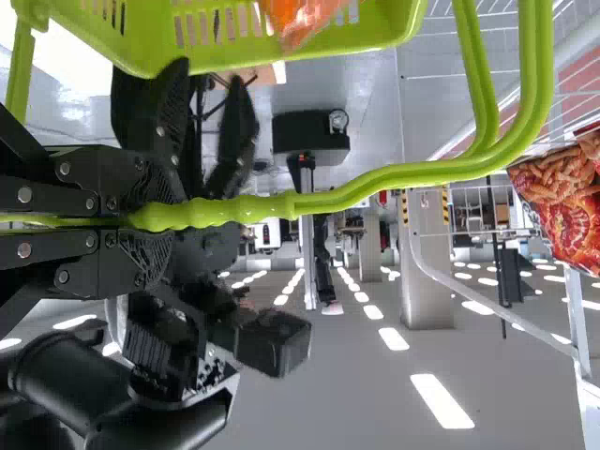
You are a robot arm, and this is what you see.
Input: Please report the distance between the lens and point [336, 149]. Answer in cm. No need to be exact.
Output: about 271 centimeters
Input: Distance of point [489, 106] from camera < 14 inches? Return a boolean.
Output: true
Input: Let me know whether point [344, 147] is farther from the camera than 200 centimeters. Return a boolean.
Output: true
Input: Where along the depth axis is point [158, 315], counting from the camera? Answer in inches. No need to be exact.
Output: about 14 inches
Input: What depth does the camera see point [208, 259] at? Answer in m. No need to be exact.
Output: about 0.30 meters
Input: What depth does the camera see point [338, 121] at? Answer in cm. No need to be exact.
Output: about 267 centimeters
